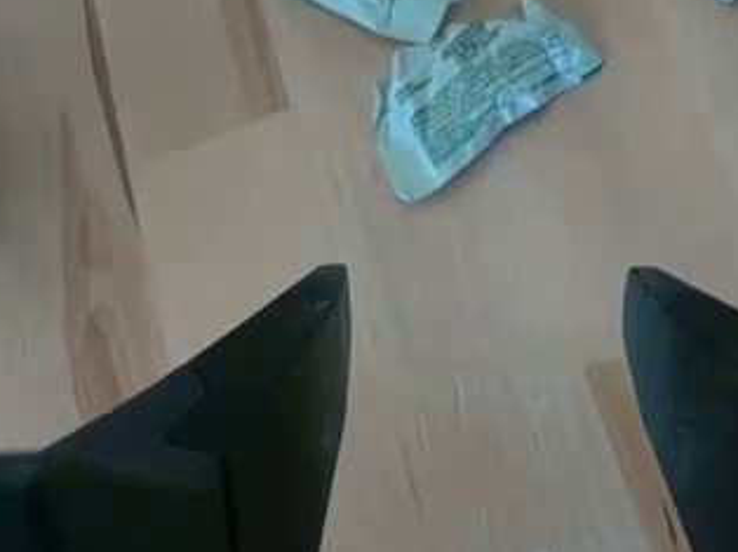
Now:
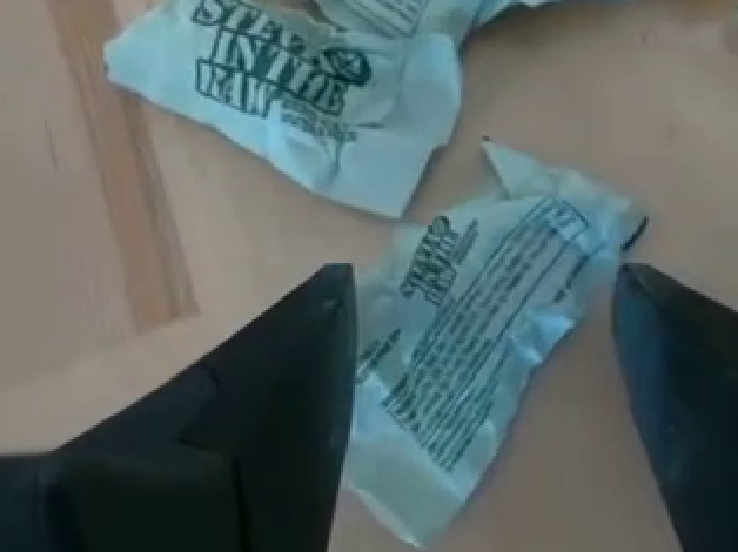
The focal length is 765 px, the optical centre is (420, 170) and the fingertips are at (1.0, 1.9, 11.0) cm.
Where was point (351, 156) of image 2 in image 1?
[398, 8]
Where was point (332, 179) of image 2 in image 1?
[387, 23]
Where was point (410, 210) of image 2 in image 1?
[435, 39]
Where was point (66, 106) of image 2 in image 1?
out of view
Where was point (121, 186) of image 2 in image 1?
[244, 35]
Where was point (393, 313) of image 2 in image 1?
[430, 68]
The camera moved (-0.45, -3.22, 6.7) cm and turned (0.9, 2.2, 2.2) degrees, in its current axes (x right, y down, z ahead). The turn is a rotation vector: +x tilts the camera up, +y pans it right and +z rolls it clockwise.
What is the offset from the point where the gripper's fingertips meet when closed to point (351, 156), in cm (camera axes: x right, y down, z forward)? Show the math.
In image 1: (398, 8)
Lens distortion: small
With the camera's turn undone = (398, 8) rotated by (-0.9, -2.2, -2.2) degrees = (363, 22)
Shift in y = 22 − 156 = -134 px
Pixels from centre = 22 − 170 = -148 px
Depth = (focal length × move down − pixels from centre × move ahead) / shift = (765 × (-3.22) − (-148) × 6.7) / (-134) = (-2463.3 − (-991.6)) / (-134) = -1471.7 / (-134) = 11.0 cm
Right of the camera = (x − centre x) × depth / focal length = (351 − 420) × 11.0 / 765 = -1.0 cm
Down from the camera = (y − centre y) × depth / focal length = (156 − 170) × 11.0 / 765 = -0.2 cm
Offset = (right, down, depth) − fingertips = (-1.0, -0.2, 11.0) − (1.0, 1.9, 11.0) = (-2.0, -2.1, 0.0) cm
Between the fingers? no
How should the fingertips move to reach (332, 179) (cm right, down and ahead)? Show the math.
In image 1: (387, 23)
Lens distortion: small
With the camera's turn undone = (387, 23) rotated by (-0.9, -2.2, -2.2) degrees = (352, 37)
Shift in y = 37 − 179 = -142 px
Pixels from centre = 37 − 170 = -133 px
Depth = (focal length × move down − pixels from centre × move ahead) / shift = (765 × (-3.22) − (-133) × 6.7) / (-142) = (-2463.3 − (-891.1)) / (-142) = -1572.2 / (-142) = 11.1 cm
Right of the camera = (x − centre x) × depth / focal length = (332 − 420) × 11.1 / 765 = -1.3 cm
Down from the camera = (y − centre y) × depth / focal length = (179 − 170) × 11.1 / 765 = 0.1 cm
Offset = (right, down, depth) − fingertips = (-1.3, 0.1, 11.1) − (1.0, 1.9, 11.0) = (-2.3, -1.8, 0.1) cm
Between the fingers? maybe
